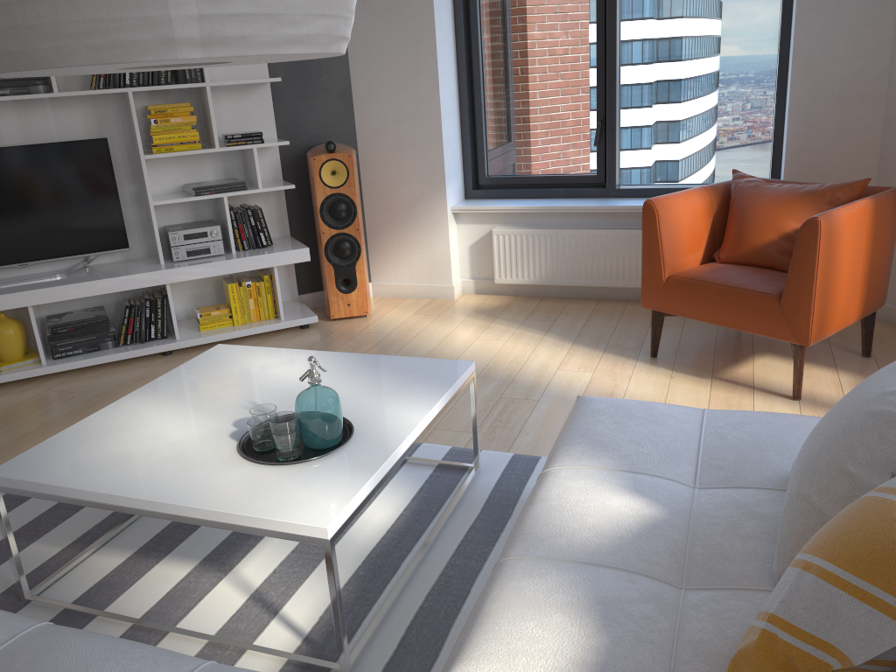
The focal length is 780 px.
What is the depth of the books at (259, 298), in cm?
470.8
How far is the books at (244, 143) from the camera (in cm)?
448.6
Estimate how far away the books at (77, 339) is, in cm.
437.6
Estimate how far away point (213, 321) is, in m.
4.626
